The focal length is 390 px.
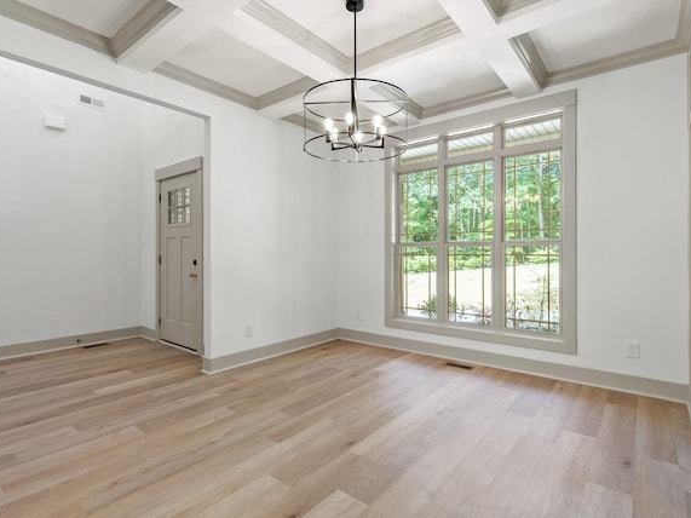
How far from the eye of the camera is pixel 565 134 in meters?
3.62

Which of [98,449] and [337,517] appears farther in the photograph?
[98,449]

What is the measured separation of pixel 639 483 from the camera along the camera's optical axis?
6.62ft

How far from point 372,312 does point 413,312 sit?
55 cm

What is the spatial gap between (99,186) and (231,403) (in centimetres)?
378

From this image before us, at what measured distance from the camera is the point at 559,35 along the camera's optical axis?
3007 mm

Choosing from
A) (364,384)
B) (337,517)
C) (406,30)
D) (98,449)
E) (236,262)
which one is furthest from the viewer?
(236,262)

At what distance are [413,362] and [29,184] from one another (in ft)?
16.0

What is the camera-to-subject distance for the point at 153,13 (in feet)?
8.63

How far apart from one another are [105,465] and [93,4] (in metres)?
2.94

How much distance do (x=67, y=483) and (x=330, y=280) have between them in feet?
12.0

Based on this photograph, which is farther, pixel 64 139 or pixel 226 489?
pixel 64 139

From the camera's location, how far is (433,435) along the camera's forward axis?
253cm

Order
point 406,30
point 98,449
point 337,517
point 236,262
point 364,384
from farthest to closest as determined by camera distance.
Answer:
point 236,262 → point 364,384 → point 406,30 → point 98,449 → point 337,517

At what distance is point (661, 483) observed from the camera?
6.62 feet

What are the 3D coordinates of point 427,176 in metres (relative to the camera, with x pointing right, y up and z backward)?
(0.98, 0.99, -4.64)

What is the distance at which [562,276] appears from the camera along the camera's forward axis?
369 cm

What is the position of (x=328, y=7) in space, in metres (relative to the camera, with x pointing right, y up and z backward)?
(-0.12, 1.73, -2.66)

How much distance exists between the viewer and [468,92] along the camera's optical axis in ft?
13.3

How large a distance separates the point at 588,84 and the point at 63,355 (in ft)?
20.1

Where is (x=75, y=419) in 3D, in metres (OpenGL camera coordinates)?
(-1.94, -1.15, -2.74)

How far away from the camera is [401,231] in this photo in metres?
4.89

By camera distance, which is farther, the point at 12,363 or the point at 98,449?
the point at 12,363
